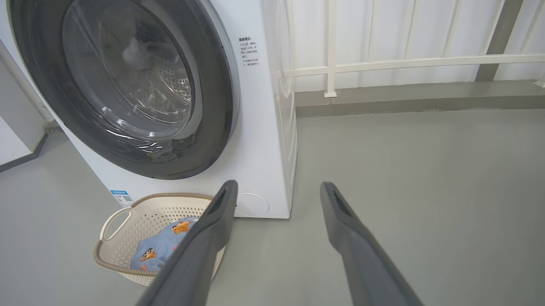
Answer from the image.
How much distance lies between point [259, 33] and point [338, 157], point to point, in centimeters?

60.1 cm

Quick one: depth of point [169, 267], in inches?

2.4 in

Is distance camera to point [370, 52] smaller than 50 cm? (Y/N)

N

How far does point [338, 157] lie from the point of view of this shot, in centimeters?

82.4 cm

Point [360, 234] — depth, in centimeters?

7.4 cm

